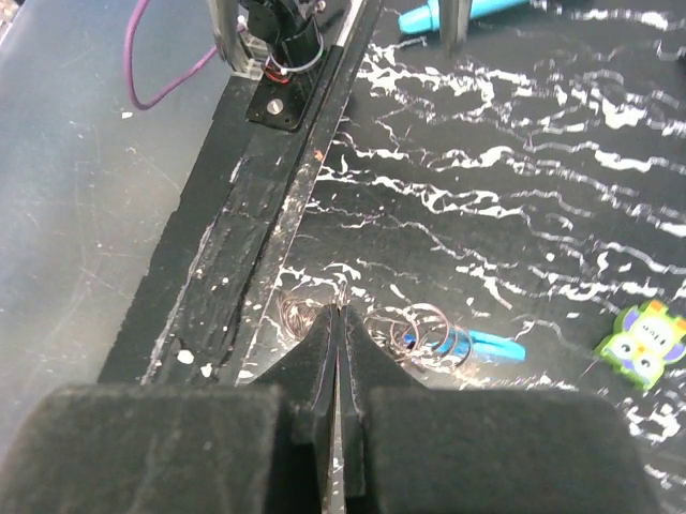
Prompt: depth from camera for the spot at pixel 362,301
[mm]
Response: About 431mm

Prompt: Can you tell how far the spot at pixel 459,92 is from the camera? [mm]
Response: About 473mm

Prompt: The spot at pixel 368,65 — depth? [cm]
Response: About 50.0cm

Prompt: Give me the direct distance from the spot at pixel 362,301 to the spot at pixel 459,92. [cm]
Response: About 26.0cm

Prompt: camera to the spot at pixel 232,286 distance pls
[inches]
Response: About 18.2in

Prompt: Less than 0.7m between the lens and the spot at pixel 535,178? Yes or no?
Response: Yes

